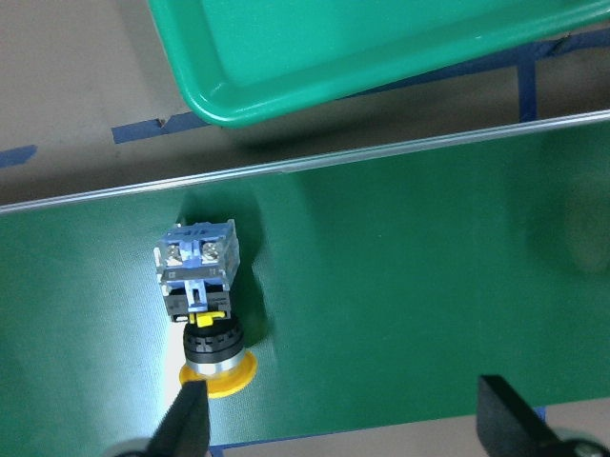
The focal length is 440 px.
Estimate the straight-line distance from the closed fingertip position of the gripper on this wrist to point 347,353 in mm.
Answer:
74

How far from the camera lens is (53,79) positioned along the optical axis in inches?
10.44

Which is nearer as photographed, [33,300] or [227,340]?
[227,340]

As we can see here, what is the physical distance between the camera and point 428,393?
0.237 meters

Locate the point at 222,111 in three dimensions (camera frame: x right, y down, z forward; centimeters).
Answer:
(-4.6, -6.4, 24.1)

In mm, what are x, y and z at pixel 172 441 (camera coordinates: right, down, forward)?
(-34, 53, 110)

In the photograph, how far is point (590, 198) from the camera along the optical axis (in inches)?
8.12

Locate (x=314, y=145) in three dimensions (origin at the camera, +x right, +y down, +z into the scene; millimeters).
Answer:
(4, -51, 272)

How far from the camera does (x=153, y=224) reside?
0.215m

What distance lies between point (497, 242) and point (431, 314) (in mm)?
48

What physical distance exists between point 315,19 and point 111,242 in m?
0.163

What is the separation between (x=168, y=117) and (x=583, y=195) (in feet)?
0.750

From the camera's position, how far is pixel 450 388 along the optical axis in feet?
0.773

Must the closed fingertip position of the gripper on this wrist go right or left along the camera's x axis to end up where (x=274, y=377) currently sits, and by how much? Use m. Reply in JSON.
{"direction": "left", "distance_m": 0.029}

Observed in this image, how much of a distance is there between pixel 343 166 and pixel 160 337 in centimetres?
13.0

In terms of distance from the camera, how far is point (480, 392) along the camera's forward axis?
14.2 cm

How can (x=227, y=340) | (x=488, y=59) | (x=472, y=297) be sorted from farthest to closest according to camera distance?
(x=488, y=59), (x=472, y=297), (x=227, y=340)

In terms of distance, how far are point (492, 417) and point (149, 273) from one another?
0.166 metres

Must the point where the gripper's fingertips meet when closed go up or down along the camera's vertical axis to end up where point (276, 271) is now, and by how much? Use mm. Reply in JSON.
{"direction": "up", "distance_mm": 36}

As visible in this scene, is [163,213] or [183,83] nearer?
[163,213]

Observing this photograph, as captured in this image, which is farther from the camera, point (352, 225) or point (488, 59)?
point (488, 59)

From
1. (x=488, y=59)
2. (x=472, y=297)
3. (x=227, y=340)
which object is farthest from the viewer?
(x=488, y=59)

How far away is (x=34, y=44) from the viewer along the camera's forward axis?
0.852 feet

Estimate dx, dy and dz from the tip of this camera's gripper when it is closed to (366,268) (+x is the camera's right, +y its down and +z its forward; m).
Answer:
(0.018, -0.038, 0.059)

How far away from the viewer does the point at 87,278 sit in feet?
0.734

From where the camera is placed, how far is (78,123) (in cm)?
27.2

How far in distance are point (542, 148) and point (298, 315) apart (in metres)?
0.140
